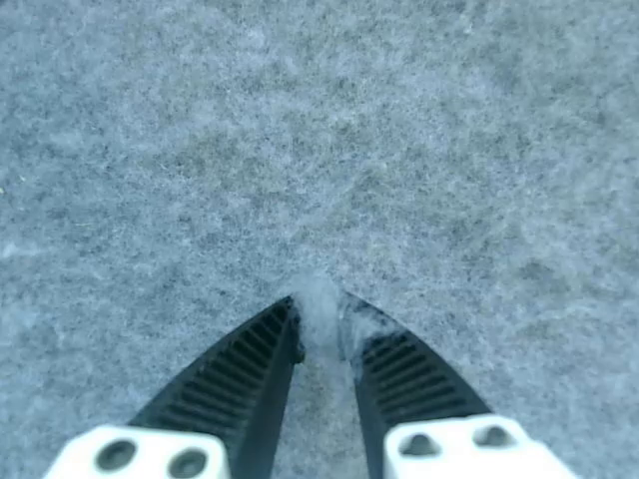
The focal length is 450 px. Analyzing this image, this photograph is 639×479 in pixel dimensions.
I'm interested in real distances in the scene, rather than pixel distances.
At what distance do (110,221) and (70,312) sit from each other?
0.030m

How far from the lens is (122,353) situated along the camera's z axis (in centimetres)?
13.5

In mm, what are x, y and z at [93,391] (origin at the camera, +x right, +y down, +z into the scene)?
(-67, 46, 135)

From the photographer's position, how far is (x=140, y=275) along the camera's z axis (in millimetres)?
137

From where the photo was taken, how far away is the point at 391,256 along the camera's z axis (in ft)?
0.431

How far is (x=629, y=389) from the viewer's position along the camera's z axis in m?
0.124

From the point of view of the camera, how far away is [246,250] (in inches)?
5.31

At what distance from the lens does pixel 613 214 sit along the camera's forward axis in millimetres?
128

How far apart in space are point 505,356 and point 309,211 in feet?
0.228

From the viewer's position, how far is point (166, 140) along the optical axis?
14.0cm

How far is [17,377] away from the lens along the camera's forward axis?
13.7cm

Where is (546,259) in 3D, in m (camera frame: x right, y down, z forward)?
(0.064, 0.006, 0.128)

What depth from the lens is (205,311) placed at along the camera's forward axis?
134 mm

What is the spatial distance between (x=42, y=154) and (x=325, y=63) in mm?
93

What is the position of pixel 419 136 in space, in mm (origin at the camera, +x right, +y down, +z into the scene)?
(30, -30, 134)

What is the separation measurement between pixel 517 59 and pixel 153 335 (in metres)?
0.135

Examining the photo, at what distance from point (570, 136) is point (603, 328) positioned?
0.055 m

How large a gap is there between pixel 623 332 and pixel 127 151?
6.07 inches
